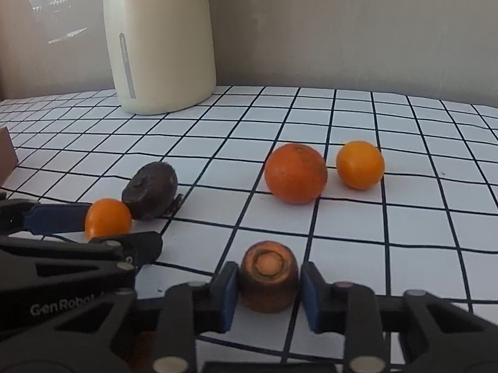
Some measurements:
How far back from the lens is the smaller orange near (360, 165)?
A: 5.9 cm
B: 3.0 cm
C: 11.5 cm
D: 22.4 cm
D

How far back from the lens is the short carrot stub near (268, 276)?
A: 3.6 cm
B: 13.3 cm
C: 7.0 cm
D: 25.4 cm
B

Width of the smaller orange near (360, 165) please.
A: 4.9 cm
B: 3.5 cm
B

